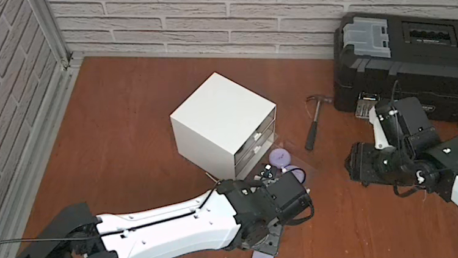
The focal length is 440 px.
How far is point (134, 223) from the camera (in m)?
0.492
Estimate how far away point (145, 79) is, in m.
1.182
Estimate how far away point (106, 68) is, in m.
1.213
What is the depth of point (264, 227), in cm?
60.1
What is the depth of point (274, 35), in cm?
121.1
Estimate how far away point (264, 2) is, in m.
1.127
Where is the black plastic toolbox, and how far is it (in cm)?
(388, 64), 98.0 cm
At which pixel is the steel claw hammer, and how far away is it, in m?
(319, 99), 1.120 m
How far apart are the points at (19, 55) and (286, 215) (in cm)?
76.5
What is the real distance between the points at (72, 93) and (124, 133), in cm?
20.5
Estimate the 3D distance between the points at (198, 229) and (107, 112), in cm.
65.8
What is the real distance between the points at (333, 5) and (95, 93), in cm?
65.5
